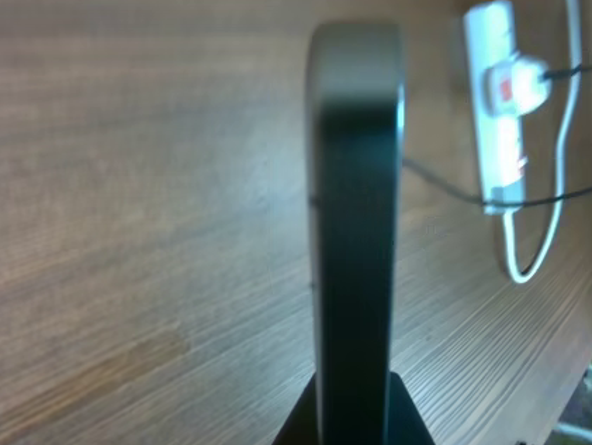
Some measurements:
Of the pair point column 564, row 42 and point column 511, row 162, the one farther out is point column 564, row 42.
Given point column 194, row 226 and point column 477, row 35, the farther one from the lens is point column 477, row 35.
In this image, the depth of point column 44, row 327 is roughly twenty-one centimetres.
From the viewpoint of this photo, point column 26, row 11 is twenty centimetres away.
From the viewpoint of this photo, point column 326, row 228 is five centimetres away.
